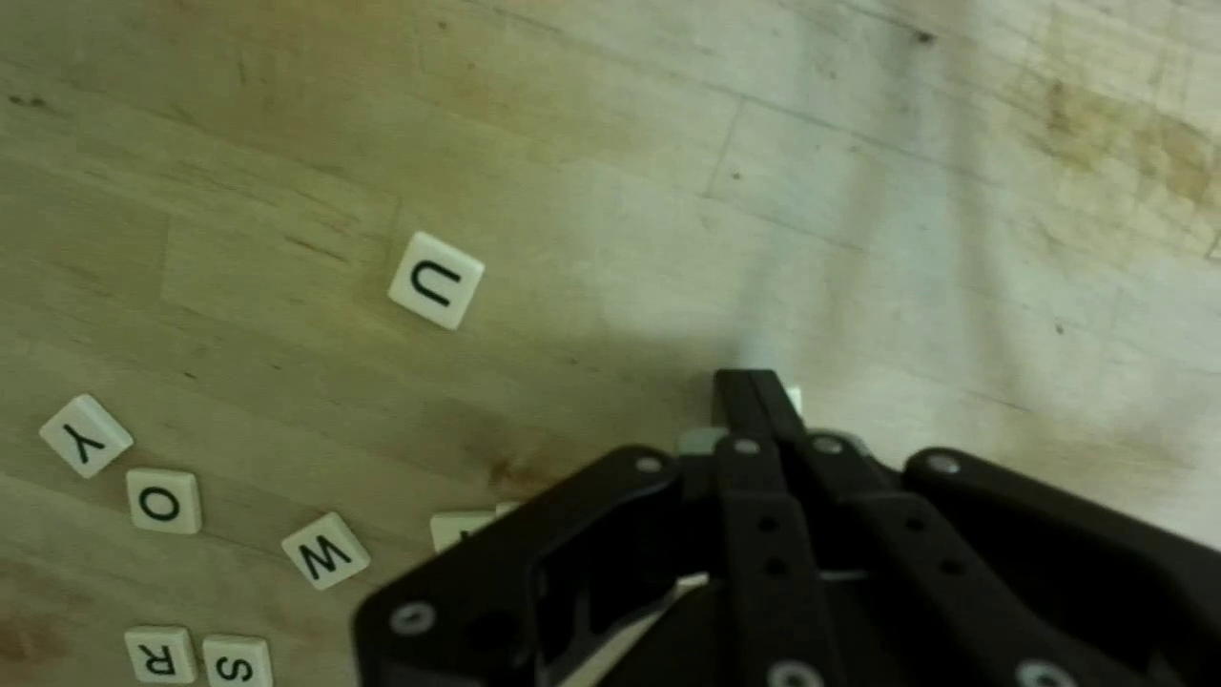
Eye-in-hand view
To pick up the tile at column 82, row 432, how wide is it across, in cm?
Answer:
Around 1.9 cm across.
